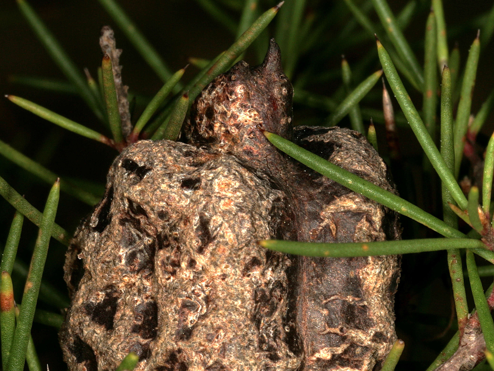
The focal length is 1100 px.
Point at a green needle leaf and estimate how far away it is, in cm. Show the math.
Pixel: (420, 128)
Opposite edges: (376, 41), (463, 207)
Apparent size = √((463 - 376)² + (207 - 41)²) = 187 px
Physical size ≈ 1.4 cm
Depth = focal length · physical size / apparent size = 1100 · 1.4 / 187 = 8.2 cm
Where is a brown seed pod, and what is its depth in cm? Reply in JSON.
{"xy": [233, 285], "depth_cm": 8.0}
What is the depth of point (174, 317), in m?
0.081
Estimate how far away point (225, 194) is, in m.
0.080
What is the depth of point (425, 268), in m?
0.101
